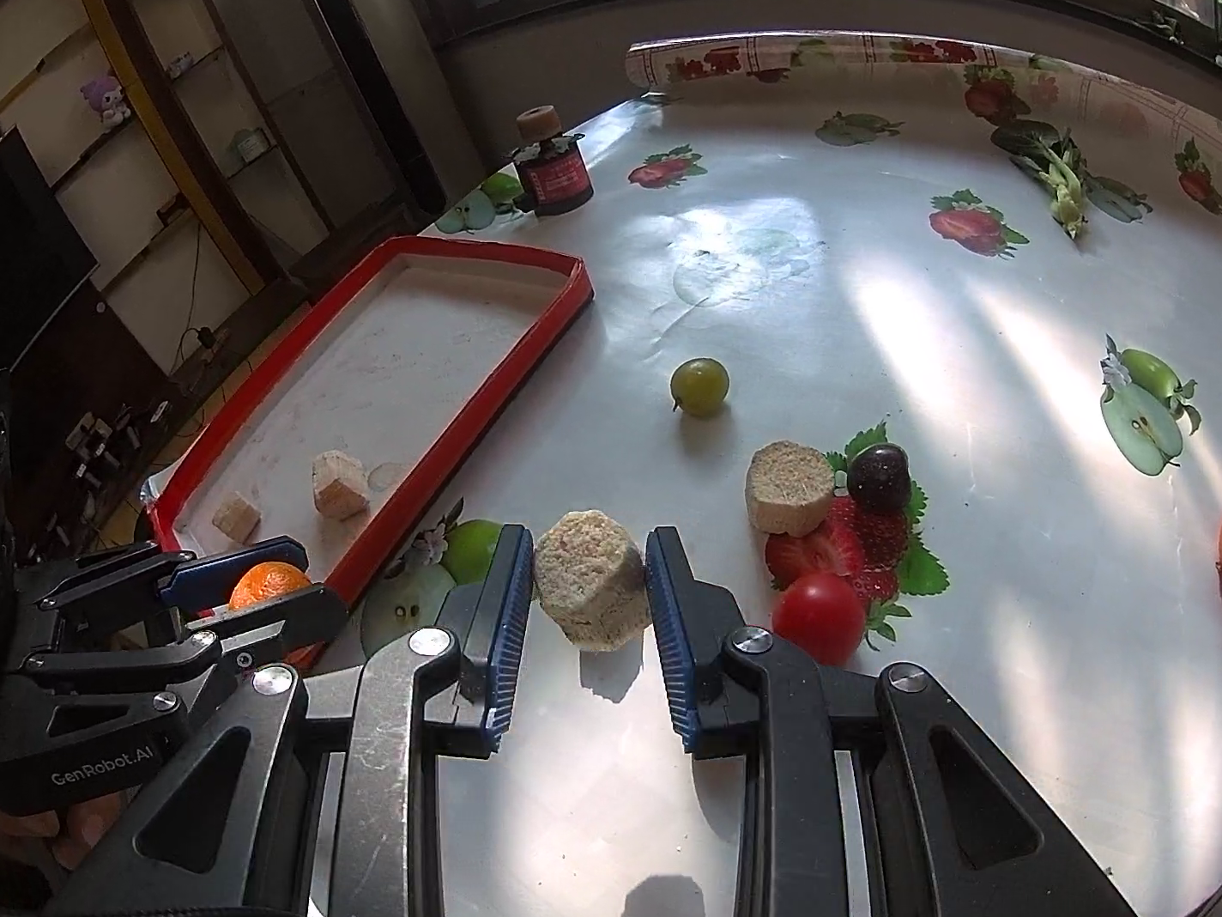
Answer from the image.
Were the photo printed and hung upside down on a wall, which of the red tomato seen at (817, 614) or the green fruit seen at (702, 381) would be seen nearer the ceiling?

The red tomato.

A laser rangefinder at the camera fires one pulse that strikes both the red tomato seen at (817, 614) and the green fruit seen at (702, 381). Does the reflection off the red tomato seen at (817, 614) come back earlier?

Yes.

Where would you grab the red tomato seen at (817, 614), its right or left side, to pull it out toward the nearest side edge of the image?

Right.

